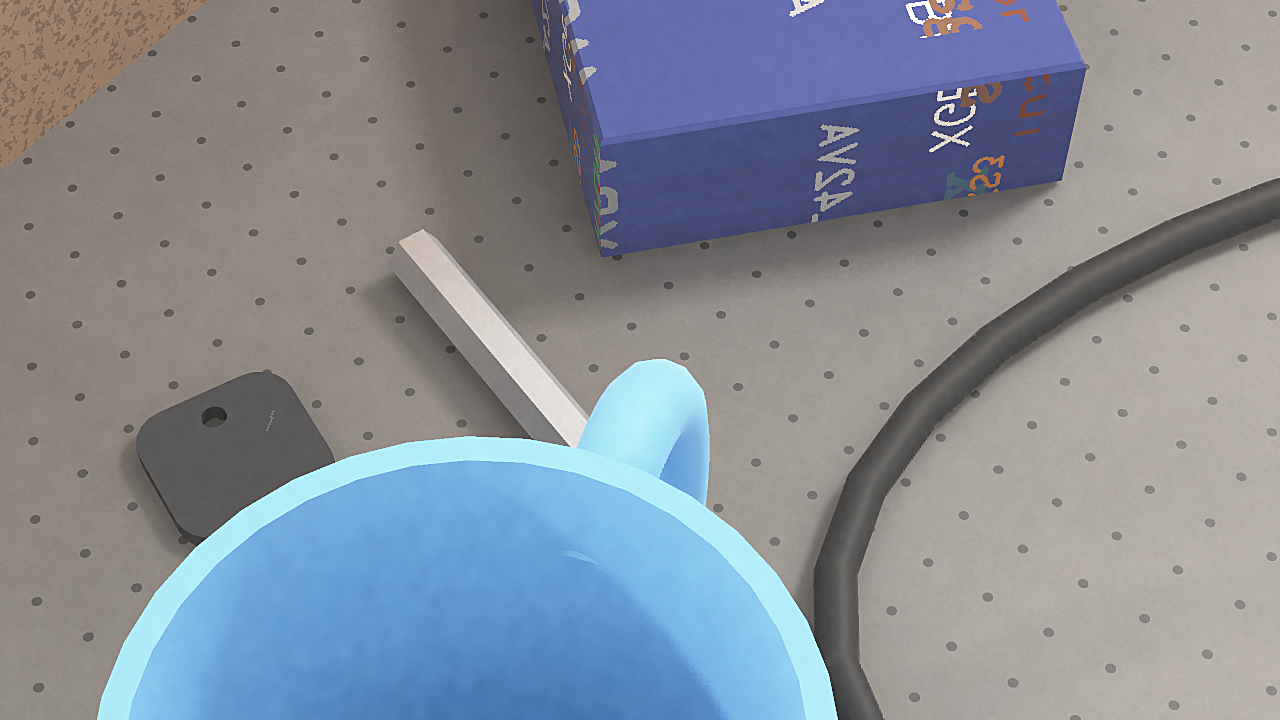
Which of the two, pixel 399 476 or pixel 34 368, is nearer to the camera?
pixel 399 476

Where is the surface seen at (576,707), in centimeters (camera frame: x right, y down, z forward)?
(-0.8, 4.1, 28.9)

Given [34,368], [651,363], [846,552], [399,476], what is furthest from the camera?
[34,368]

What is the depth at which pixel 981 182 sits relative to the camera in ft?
1.315

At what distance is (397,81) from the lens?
1.374 feet

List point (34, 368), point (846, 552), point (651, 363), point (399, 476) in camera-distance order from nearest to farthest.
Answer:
point (399, 476)
point (651, 363)
point (846, 552)
point (34, 368)

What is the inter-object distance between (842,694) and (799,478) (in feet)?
0.136

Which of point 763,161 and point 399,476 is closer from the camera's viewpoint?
point 399,476

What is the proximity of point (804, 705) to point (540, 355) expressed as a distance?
0.516 ft

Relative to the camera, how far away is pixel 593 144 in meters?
0.380

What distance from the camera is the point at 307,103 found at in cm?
41.6

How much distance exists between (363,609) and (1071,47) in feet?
0.563

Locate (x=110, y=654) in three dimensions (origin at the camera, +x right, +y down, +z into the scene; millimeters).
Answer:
(-77, 43, 351)

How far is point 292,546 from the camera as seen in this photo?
251mm

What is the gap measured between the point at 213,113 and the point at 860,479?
132mm

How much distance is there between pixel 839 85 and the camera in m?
0.380

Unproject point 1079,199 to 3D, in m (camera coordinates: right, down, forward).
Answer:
(0.073, -0.027, 0.404)

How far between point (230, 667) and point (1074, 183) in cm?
19.9

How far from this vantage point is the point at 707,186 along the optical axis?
0.386 meters

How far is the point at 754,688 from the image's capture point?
254 mm

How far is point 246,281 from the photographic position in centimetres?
39.2

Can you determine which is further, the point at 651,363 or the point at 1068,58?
the point at 1068,58

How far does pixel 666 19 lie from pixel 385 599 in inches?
5.84
